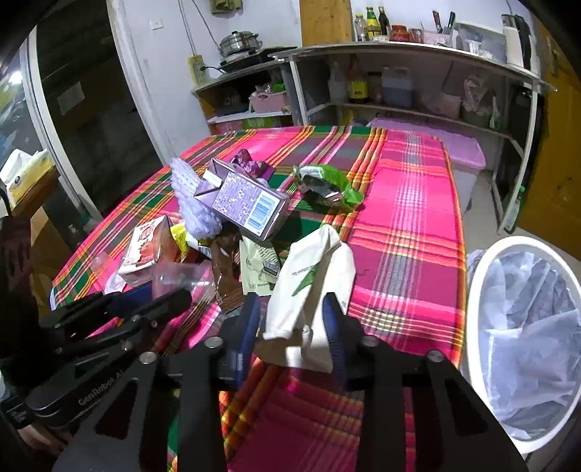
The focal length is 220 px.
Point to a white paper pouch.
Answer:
(312, 283)

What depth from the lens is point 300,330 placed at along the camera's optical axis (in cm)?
11.6

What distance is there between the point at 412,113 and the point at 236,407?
3.918 feet

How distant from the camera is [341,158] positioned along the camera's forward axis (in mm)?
295

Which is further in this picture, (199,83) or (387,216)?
(199,83)

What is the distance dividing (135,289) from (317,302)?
0.454 feet

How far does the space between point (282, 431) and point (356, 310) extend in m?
0.092

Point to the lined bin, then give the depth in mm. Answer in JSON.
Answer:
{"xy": [472, 309], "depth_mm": 133}

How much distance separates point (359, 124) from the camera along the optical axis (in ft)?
3.558

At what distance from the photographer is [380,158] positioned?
10.86 inches

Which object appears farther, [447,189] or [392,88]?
[392,88]

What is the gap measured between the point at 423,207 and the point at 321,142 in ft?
0.743

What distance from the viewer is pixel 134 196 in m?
0.402

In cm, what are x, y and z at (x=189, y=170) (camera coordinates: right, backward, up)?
(-10.8, -21.6, 8.0)

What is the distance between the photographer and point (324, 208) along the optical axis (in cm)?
22.2

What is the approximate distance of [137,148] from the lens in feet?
7.744

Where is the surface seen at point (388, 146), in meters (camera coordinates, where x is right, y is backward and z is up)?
(0.154, -0.299, 0.152)

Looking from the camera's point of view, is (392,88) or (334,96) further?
(334,96)

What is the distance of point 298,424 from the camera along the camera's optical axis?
0.096m
